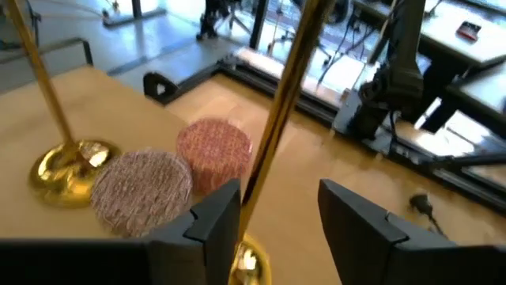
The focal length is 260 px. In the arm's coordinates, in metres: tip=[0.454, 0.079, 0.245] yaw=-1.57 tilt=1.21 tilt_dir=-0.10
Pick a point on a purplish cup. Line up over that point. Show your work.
Purplish cup: pixel (142, 190)
Going straight down, the gripper lands at: (239, 272)
Error right in the picture ≈ -0.071 m
Error up in the picture ≈ 0.035 m
Picture right, in the arm's axes = (cos(yaw), sin(yaw)) = (cos(-1.57), sin(-1.57)) = (0.001, -1.000)
Picture up, in the arm's axes = (-sin(yaw), cos(yaw)) = (1.000, 0.001)
Move = error right * picture right + error up * picture up = -0.071 * (0.001, -1.000) + 0.035 * (1.000, 0.001) = (0.035, 0.071) m
Target = tip + move = (0.454, 0.079) + (0.035, 0.071) = (0.489, 0.150) m
Distance to move = sqrt(0.035^2 + 0.071^2) = 0.079 m
Lined up before the move (within 0.02 m)? 0.079 >= 0.02, so no
